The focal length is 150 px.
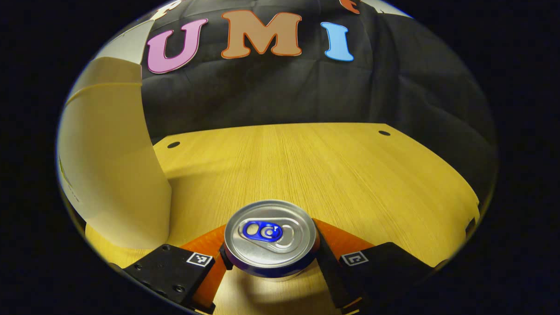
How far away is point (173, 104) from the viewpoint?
462 mm

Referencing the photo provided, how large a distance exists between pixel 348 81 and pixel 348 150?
17.09 inches

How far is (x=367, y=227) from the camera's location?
0.16m

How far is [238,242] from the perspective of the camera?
0.09 m

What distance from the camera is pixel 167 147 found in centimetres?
41.7

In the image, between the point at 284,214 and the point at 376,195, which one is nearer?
the point at 284,214

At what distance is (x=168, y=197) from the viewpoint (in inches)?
7.64

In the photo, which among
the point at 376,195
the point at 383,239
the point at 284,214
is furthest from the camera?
the point at 376,195

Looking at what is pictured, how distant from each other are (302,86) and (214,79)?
36.6cm

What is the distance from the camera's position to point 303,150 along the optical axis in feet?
1.22

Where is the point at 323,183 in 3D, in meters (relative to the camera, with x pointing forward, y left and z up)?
(0.255, -0.080, -0.054)

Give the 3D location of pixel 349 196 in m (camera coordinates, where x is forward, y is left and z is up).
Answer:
(0.219, -0.117, -0.075)

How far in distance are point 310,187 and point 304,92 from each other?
501mm

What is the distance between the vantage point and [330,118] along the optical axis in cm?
65.6

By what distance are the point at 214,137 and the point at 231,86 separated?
0.24 meters

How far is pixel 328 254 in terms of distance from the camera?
0.08 meters

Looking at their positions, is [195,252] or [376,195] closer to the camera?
[195,252]

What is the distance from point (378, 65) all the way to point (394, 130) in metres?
0.38

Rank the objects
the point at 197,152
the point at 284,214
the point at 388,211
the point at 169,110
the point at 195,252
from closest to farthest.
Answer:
the point at 195,252 → the point at 284,214 → the point at 388,211 → the point at 197,152 → the point at 169,110

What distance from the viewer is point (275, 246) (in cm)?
8.8

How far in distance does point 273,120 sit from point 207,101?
0.978 feet

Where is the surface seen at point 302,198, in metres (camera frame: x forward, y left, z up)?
(0.224, -0.035, -0.075)

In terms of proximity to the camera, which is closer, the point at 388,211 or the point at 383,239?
the point at 383,239
